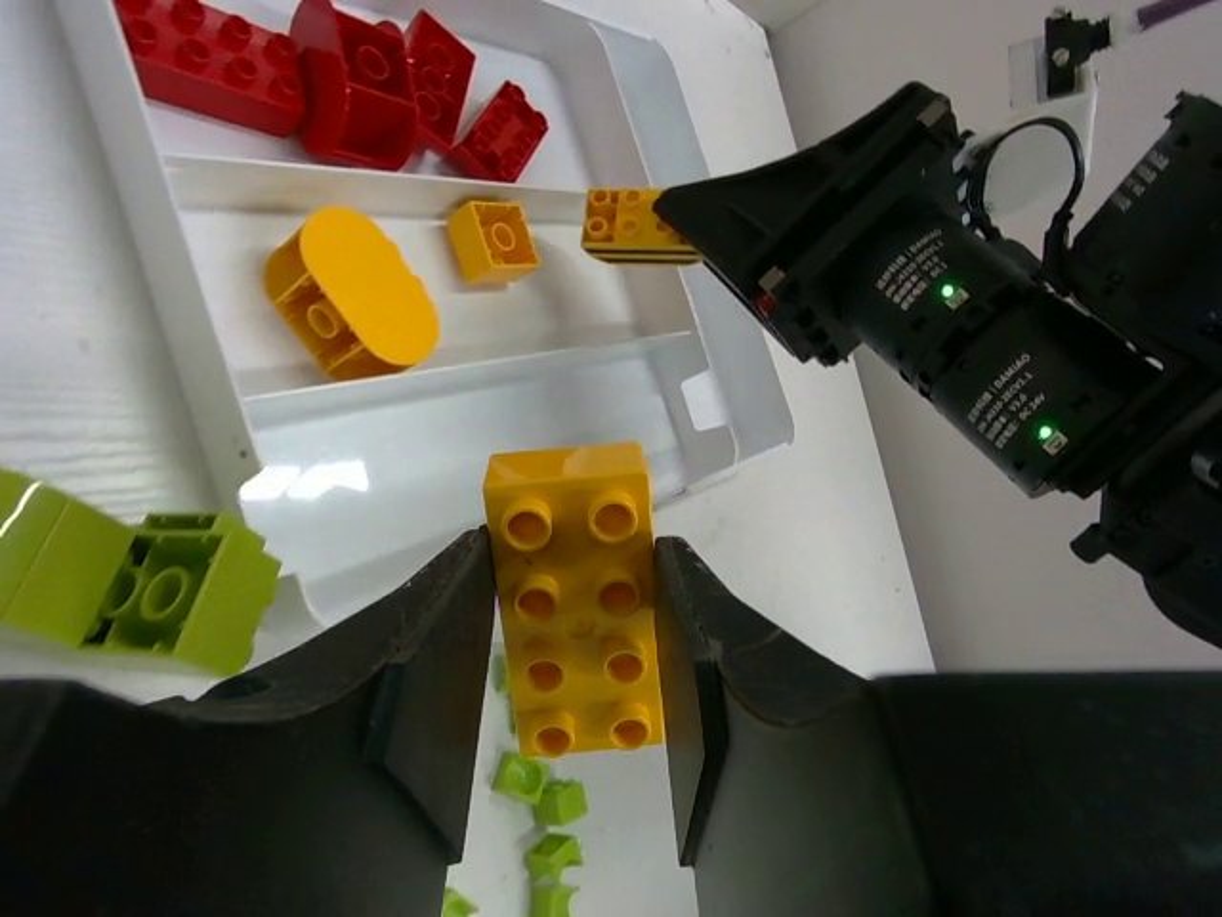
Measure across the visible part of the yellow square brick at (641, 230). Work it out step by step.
True span ~ 3.3 cm
Edge pixels: (641, 190), (641, 262)
Span in the image = 262 - 190 = 72 px
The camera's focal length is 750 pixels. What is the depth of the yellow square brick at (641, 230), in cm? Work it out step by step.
Depth = focal length * true span / span in the image = 750 * 3.3 / 72 = 34.4 cm
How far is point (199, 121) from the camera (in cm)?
26.9
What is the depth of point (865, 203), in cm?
27.2
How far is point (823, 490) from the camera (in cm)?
58.1
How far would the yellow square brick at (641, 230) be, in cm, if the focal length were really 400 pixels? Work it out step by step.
Depth = focal length * true span / span in the image = 400 * 3.3 / 72 = 18.3 cm
